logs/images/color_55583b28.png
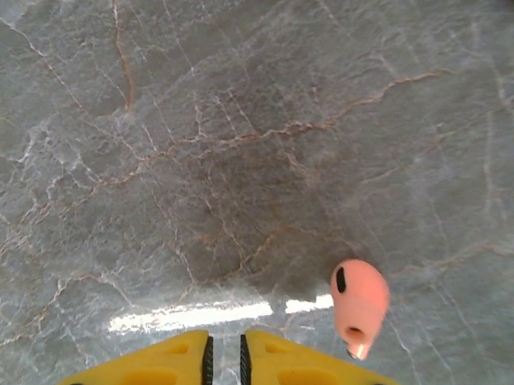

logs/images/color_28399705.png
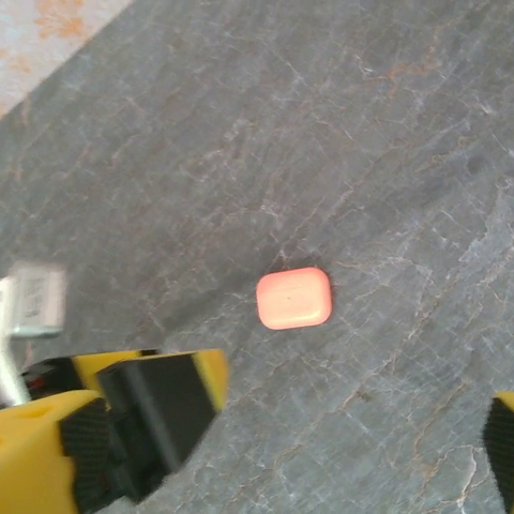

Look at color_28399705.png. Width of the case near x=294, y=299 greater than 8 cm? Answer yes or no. No.
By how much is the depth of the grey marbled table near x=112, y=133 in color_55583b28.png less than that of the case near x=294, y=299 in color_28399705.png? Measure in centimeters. 22.1 cm.
